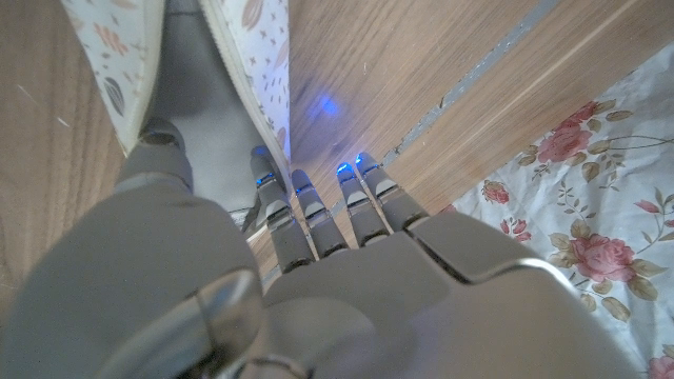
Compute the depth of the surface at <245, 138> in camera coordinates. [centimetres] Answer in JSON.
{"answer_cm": 14.7}
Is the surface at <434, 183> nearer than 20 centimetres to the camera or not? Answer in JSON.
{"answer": false}
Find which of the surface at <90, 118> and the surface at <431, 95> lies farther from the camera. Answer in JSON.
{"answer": "surface at <431, 95>"}
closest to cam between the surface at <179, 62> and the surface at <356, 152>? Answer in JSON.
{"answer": "surface at <179, 62>"}
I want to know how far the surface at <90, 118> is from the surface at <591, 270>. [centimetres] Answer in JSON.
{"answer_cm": 51.3}
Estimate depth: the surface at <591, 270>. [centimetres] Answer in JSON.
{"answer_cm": 30.3}
